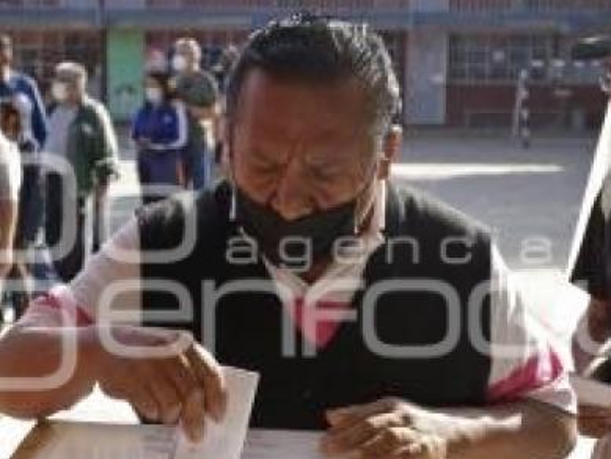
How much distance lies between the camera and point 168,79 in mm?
9443

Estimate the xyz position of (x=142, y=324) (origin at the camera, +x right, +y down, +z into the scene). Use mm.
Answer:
(-209, 122, 1512)

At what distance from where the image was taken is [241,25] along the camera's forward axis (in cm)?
2847

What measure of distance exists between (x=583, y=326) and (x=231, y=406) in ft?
5.02

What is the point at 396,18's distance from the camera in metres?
28.6

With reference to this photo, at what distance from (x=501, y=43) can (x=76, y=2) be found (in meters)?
10.5

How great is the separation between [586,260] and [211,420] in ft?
5.21

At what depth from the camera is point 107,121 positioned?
8744 mm

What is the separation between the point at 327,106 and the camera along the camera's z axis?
1.39m

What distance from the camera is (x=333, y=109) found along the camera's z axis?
139 centimetres

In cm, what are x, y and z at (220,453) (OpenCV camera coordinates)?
(-9, 25, 131)

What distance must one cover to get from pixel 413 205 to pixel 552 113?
28092 mm

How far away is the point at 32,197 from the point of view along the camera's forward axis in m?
8.09

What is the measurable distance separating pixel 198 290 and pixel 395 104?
1.11 feet

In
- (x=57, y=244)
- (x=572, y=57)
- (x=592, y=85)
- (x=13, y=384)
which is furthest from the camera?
(x=592, y=85)

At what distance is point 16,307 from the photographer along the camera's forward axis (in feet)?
26.1

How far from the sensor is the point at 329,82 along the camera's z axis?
54.6 inches

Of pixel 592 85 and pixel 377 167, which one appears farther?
pixel 592 85

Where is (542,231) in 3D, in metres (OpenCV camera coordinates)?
(2.39, 0.03, 12.09)

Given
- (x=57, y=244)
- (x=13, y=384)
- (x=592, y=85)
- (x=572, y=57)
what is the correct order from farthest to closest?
1. (x=592, y=85)
2. (x=57, y=244)
3. (x=572, y=57)
4. (x=13, y=384)

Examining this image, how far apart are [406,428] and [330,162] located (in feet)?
1.05

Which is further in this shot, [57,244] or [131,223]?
[57,244]

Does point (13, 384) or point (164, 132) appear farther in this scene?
point (164, 132)
